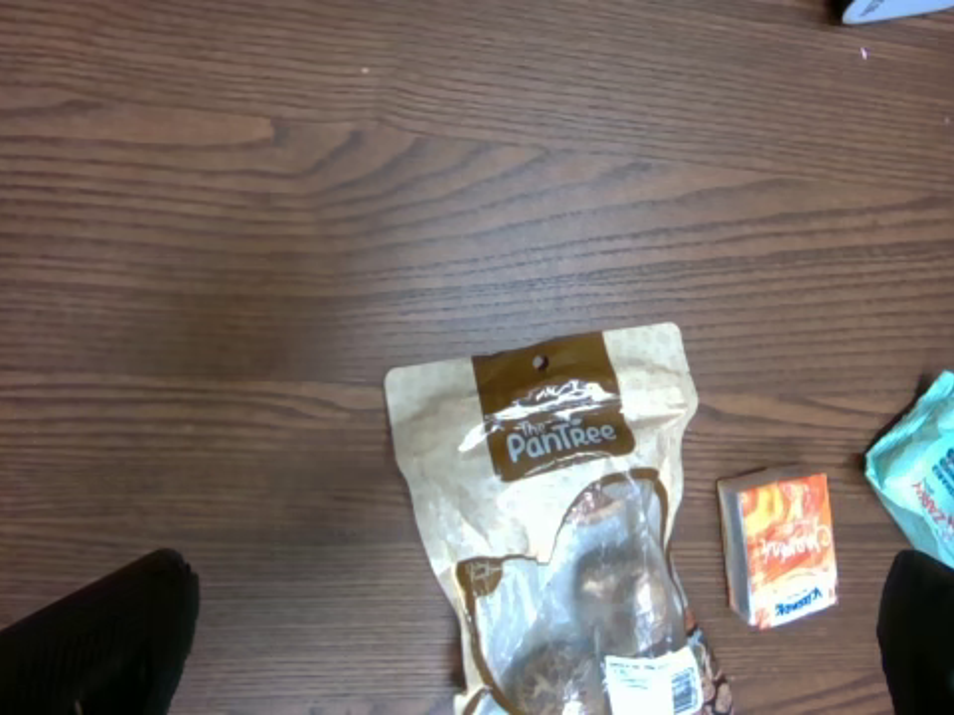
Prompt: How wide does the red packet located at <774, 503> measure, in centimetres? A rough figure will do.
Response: 6cm wide.

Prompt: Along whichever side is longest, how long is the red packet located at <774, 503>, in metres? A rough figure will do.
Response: I'd say 0.08m.

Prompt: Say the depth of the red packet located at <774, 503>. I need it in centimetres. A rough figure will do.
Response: About 33cm from the camera.

